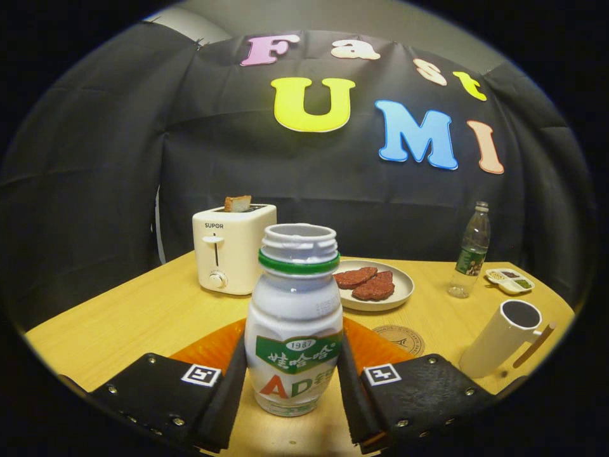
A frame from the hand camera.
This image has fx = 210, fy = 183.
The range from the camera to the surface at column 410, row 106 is 59.9 cm.
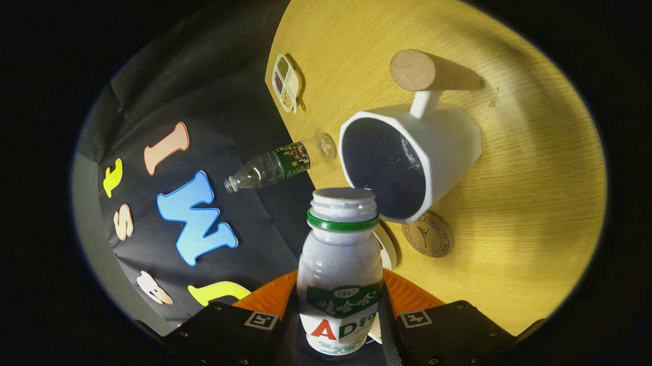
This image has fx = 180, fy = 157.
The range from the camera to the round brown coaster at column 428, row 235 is 20.9 cm.
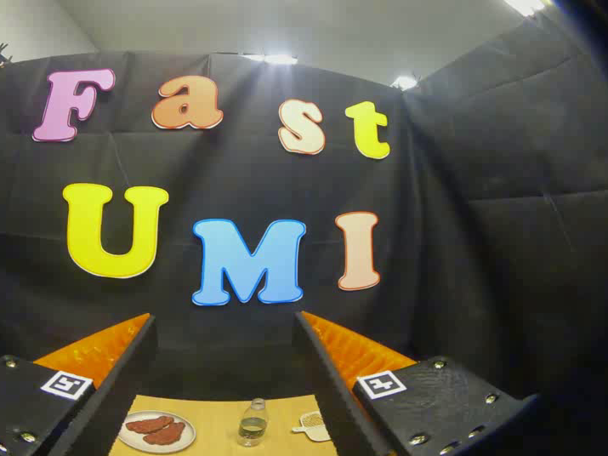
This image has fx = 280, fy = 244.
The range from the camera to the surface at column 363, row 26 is 169.6 cm.
